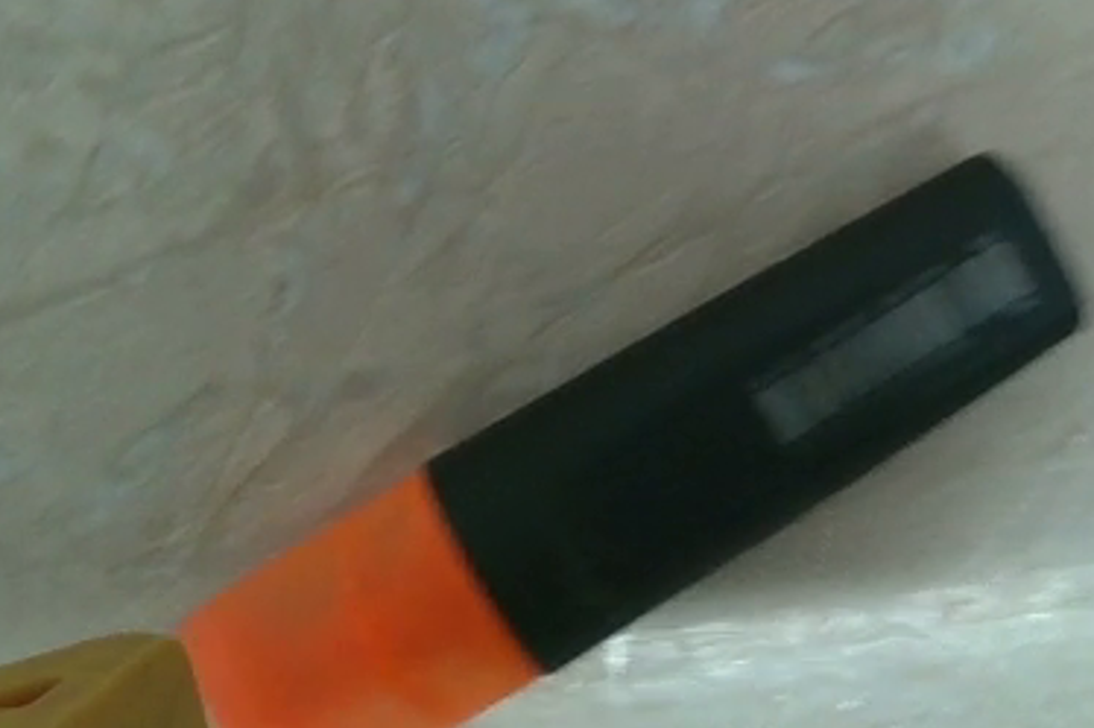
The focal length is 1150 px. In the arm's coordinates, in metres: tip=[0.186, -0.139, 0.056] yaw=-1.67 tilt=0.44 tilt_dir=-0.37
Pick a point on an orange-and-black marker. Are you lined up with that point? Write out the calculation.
Orange-and-black marker: pixel (650, 472)
Spot straight below the gripper: (689, 586)
Offset right in the picture: about -0.004 m
Offset up in the picture: about 0.013 m
Picture right, in the arm's axes = (cos(yaw), sin(yaw)) = (cos(-1.67), sin(-1.67)) = (-0.099, -0.995)
Picture up, in the arm's axes = (-sin(yaw), cos(yaw)) = (0.995, -0.099)
Move = offset right * picture right + offset up * picture up = -0.004 * (-0.099, -0.995) + 0.013 * (0.995, -0.099) = (0.013, 0.003) m
New position = tip + move = (0.186, -0.139) + (0.013, 0.003) = (0.199, -0.136) m
Length of the move = sqrt(0.013^2 + 0.003^2) = 0.013 m
Lined up (within 0.02 m)? 0.013 < 0.02, so yes
